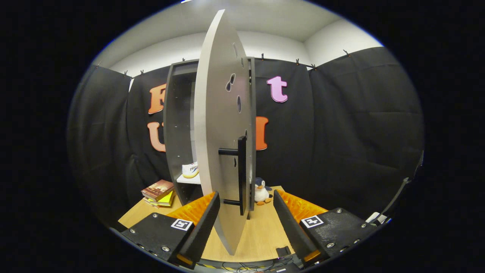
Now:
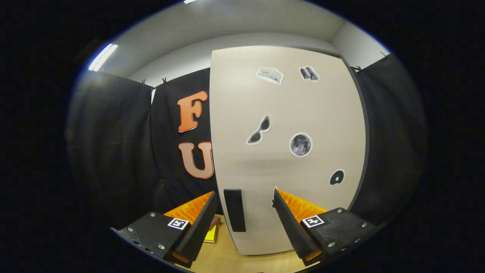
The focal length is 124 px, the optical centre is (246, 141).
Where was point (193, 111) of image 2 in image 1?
[160, 97]
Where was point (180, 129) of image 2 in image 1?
[149, 112]
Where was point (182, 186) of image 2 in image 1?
[148, 160]
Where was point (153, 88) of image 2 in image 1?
[132, 78]
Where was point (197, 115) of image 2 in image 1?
[164, 100]
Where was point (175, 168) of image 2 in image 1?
[143, 144]
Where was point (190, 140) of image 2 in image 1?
[157, 120]
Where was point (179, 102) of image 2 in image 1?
[151, 90]
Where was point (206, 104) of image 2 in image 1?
[170, 92]
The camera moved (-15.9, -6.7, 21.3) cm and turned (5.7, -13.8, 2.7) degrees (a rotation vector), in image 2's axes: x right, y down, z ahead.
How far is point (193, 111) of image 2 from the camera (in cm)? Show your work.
In image 1: (160, 97)
Lens distortion: too large to triangulate
Depth: about 77.0 cm
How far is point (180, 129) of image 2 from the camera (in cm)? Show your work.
In image 1: (149, 112)
Lens distortion: too large to triangulate
Depth: about 78.3 cm
